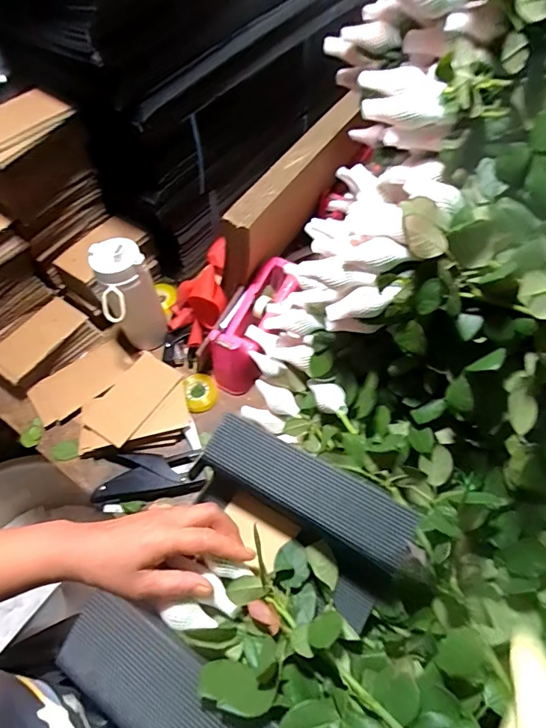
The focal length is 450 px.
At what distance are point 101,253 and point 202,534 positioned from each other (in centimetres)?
40.1

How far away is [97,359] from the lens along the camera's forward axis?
2.389 feet

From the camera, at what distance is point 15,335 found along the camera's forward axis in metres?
0.71

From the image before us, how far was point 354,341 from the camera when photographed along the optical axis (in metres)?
0.52

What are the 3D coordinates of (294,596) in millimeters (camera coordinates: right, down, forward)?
(20, 221, 426)

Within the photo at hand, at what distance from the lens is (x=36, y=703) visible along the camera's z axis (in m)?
0.25

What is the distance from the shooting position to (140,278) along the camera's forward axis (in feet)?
2.07

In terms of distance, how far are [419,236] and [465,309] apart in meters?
0.08

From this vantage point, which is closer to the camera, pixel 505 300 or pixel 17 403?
pixel 505 300

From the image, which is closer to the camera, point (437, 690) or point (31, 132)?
point (437, 690)

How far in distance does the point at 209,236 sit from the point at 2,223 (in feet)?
1.05

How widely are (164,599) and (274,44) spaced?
73.7cm

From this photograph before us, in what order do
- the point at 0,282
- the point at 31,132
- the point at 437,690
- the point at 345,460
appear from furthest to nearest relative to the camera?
1. the point at 0,282
2. the point at 31,132
3. the point at 345,460
4. the point at 437,690

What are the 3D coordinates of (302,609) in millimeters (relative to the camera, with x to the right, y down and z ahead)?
(28, 230, 421)

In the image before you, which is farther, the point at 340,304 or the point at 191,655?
the point at 340,304

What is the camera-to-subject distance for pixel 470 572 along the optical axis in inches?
16.75

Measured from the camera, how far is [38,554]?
1.290 feet

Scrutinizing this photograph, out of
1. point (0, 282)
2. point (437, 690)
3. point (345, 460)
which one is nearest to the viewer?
point (437, 690)

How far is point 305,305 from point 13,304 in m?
0.46

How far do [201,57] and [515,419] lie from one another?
1.889ft

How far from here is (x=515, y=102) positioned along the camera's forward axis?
38.0 centimetres

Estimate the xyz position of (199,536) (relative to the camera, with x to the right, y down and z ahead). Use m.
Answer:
(-0.067, 0.158, 0.410)

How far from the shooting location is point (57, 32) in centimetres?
56.5
